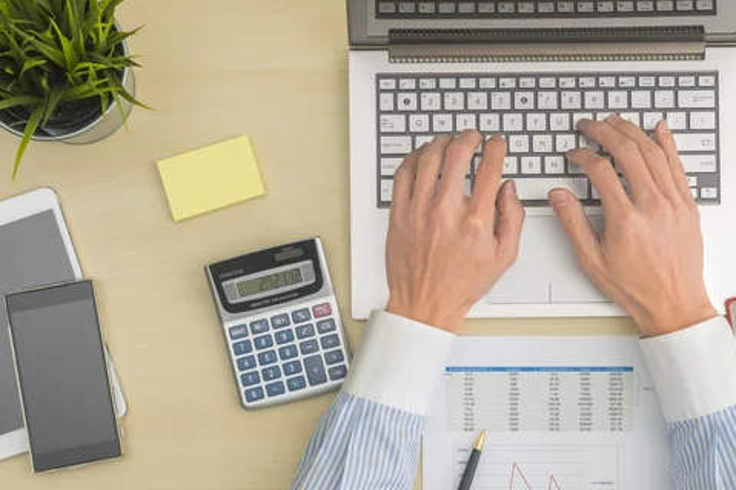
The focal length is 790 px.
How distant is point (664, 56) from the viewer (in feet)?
2.59

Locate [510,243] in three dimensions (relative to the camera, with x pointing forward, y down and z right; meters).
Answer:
(0.77, 0.00, 0.14)

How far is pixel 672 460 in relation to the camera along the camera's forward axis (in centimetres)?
78

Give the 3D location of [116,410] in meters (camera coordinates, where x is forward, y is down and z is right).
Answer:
(0.81, 0.17, -0.25)

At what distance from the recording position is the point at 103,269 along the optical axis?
836 mm

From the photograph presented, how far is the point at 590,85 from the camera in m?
0.80

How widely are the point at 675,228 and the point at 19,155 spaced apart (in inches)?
23.9

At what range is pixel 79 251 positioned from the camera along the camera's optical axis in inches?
33.0

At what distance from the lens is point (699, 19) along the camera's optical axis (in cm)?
76

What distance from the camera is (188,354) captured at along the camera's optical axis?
0.83m

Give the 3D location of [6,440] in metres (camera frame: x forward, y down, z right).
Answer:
(0.82, 0.20, -0.37)

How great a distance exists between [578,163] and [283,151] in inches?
11.9

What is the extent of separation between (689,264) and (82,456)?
631 millimetres

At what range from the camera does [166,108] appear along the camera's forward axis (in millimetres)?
839

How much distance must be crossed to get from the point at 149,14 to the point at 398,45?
27 cm

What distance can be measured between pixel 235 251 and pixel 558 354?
350 mm

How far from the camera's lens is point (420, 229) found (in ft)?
2.53

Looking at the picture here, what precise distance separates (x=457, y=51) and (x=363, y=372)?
33 centimetres
